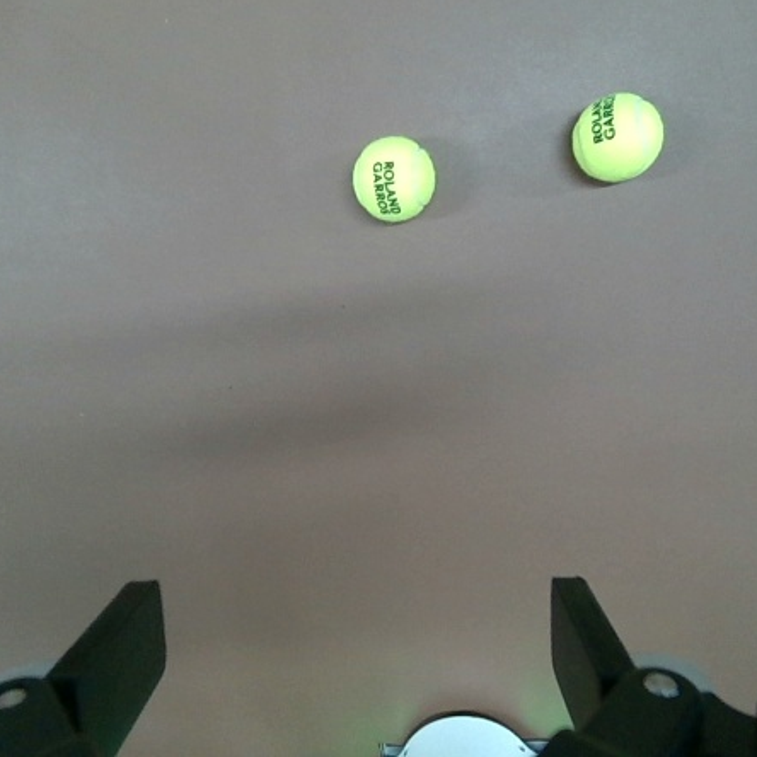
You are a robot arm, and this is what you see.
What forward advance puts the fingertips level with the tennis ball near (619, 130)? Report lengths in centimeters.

About 35.3cm, forward only.

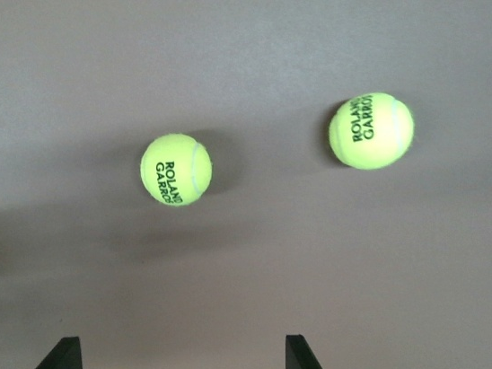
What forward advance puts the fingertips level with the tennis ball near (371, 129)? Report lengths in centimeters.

About 13.5cm, forward only.

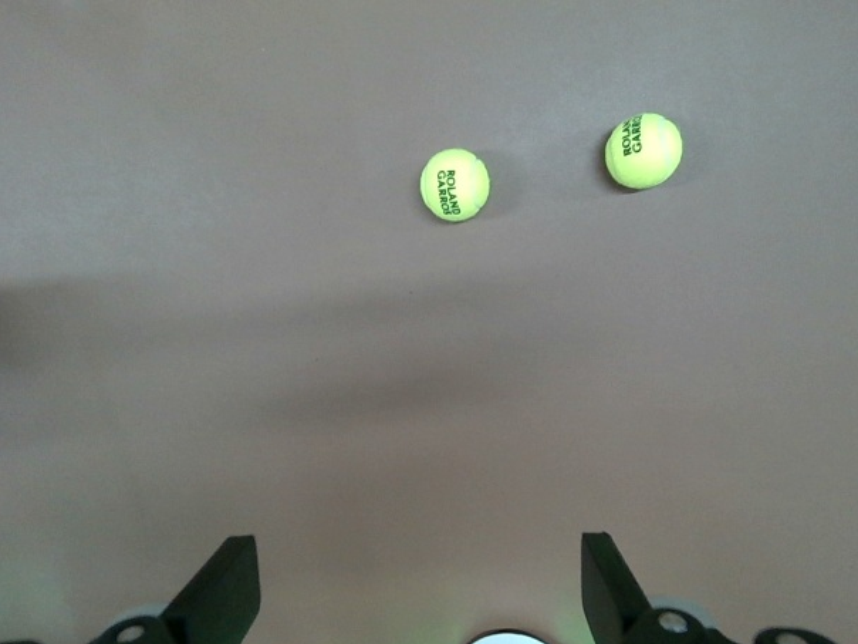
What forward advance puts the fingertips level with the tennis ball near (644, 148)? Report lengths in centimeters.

About 34.9cm, forward only.

